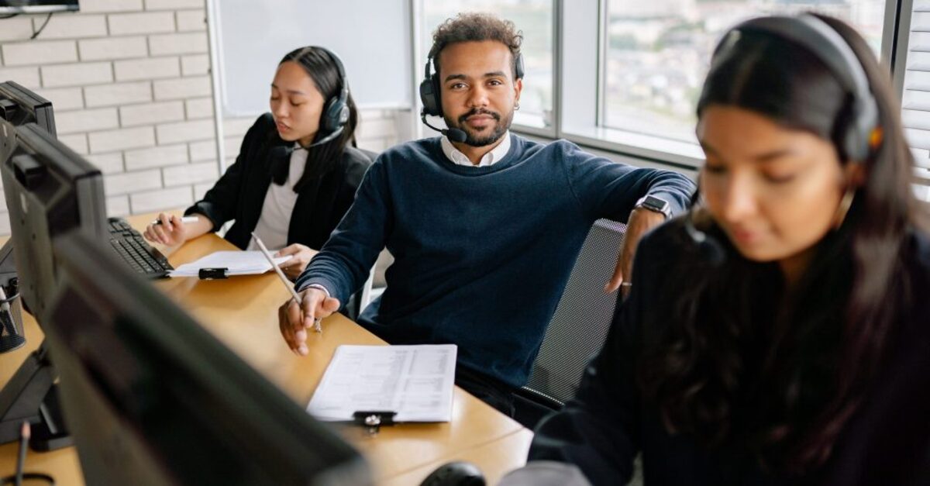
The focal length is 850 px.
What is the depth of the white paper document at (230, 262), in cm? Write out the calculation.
Edges: (174, 268), (282, 264)
Real size ≈ 25.8 cm
Size in pixels = √((282 − 174)² + (268 − 264)²) = 108 px
Distance = focal length × real size ÷ size in pixels = 850 × 25.8 ÷ 108 = 203.1 cm
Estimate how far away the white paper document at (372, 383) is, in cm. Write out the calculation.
Edges: (316, 386), (454, 386)
Real size ≈ 22.0 cm
Size in pixels = 454 − 316 = 138 px
Distance = focal length × real size ÷ size in pixels = 850 × 22.0 ÷ 138 = 135.5 cm
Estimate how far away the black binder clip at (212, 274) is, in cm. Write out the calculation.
Edges: (197, 275), (228, 275)
Real size ≈ 7.0 cm
Size in pixels = 228 − 197 = 31 px
Distance = focal length × real size ÷ size in pixels = 850 × 7.0 ÷ 31 = 191.9 cm
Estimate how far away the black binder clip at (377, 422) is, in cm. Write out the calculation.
Edges: (353, 422), (394, 422)
Real size ≈ 5.9 cm
Size in pixels = 394 − 353 = 41 px
Distance = focal length × real size ÷ size in pixels = 850 × 5.9 ÷ 41 = 122.3 cm
